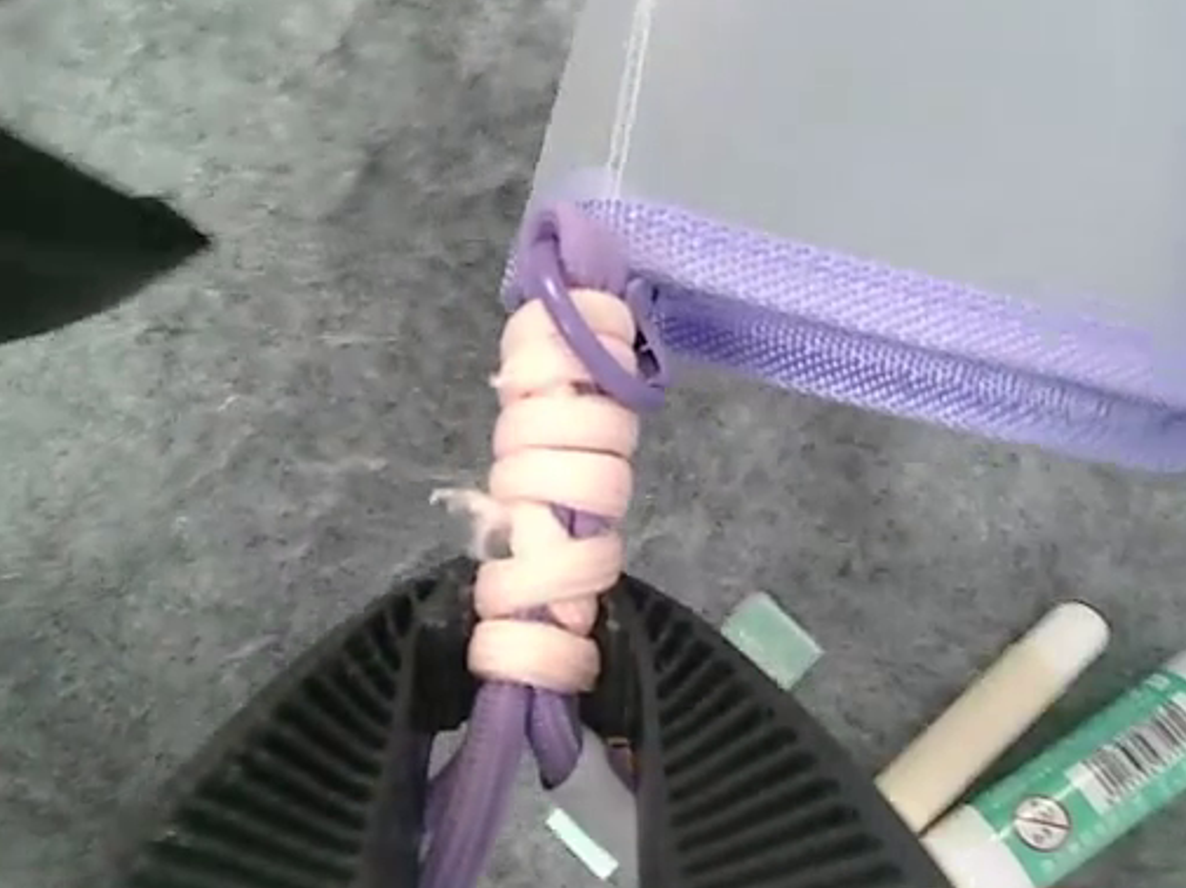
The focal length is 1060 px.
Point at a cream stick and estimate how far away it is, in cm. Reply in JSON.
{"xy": [989, 720], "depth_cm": 20.6}
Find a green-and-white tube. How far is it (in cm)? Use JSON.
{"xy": [1107, 764], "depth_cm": 19.8}
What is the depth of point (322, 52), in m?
0.223
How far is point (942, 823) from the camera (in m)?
0.206
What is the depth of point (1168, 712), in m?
0.199
